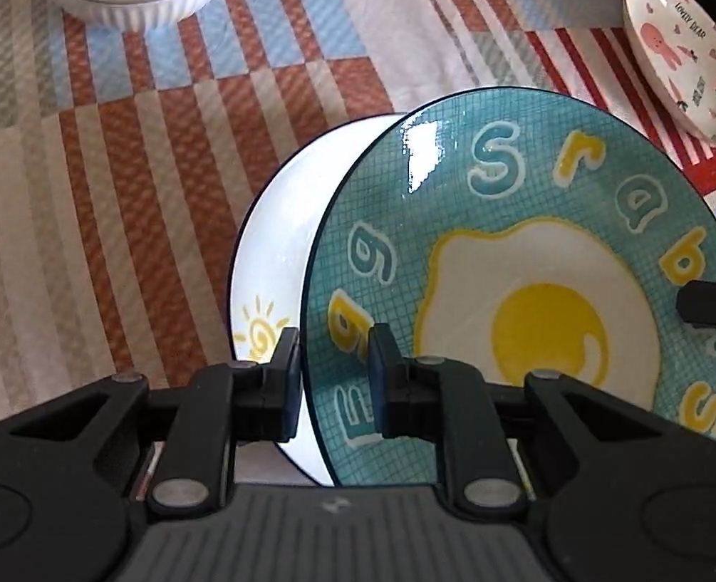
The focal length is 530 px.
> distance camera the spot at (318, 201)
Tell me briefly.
The depth of the spot at (318, 201) is 25cm.
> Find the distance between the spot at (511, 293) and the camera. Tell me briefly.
The range from the camera to the spot at (511, 293) is 21cm.
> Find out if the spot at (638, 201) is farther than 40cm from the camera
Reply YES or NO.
NO
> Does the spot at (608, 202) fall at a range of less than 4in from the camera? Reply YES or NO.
NO
